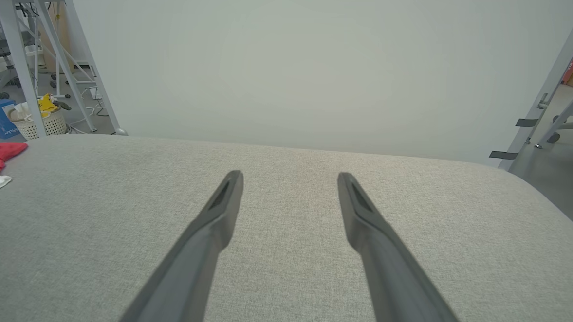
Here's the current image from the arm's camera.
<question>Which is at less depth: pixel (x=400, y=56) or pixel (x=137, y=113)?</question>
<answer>Pixel (x=400, y=56)</answer>
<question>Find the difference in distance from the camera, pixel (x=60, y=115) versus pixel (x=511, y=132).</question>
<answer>About 0.707 m</answer>
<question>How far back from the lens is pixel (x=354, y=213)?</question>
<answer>About 0.086 m</answer>
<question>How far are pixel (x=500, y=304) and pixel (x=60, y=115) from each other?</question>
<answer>About 1.864 m</answer>
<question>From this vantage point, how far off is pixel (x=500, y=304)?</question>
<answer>About 0.222 m</answer>
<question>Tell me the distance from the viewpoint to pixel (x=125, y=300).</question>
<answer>About 0.220 m</answer>
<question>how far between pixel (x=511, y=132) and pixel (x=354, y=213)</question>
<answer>About 0.724 m</answer>
